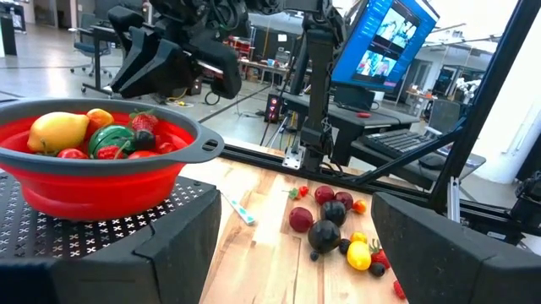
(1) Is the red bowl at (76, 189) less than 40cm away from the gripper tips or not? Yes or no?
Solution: yes
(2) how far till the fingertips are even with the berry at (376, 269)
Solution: 27.3cm
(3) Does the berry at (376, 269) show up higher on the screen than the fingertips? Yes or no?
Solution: no
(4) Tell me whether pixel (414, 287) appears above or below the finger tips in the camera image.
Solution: below
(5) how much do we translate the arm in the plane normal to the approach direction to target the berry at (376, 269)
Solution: right by 16.5cm; down by 28.8cm
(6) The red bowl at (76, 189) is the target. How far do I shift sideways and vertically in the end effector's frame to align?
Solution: left by 16.2cm; down by 4.2cm
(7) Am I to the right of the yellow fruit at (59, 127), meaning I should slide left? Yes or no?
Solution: yes
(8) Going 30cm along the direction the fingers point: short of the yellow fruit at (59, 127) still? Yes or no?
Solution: no
